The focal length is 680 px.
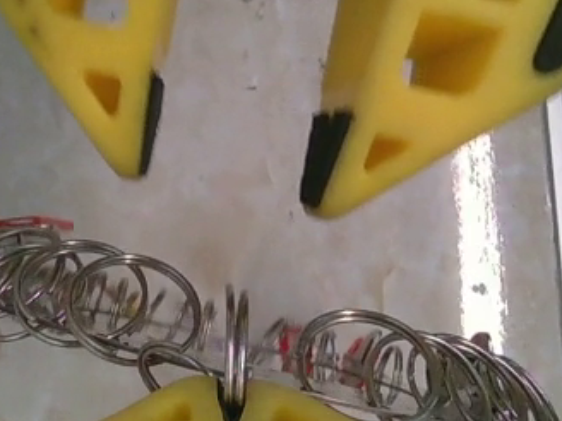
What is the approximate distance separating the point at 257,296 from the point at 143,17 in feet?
0.811

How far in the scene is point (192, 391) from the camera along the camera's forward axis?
3.45 inches

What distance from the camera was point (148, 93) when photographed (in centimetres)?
8.7

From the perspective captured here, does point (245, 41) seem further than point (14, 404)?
Yes

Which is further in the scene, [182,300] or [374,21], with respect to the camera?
[182,300]

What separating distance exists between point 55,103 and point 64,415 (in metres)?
0.149

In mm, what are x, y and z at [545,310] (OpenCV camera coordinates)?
(123, 46, 328)

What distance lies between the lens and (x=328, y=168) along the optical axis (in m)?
0.093

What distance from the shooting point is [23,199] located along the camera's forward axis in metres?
0.319

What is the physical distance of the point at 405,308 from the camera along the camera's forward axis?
1.061ft

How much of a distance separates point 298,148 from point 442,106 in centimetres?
24.3

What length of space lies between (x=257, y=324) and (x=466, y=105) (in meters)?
0.241

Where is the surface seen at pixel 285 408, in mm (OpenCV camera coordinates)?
(0, 24, 84)

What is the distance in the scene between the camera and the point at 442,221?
0.330 meters

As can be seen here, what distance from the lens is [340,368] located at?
12.26 inches

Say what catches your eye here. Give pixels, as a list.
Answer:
- red tag (16, 221)

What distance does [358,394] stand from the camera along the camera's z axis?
31.3 cm
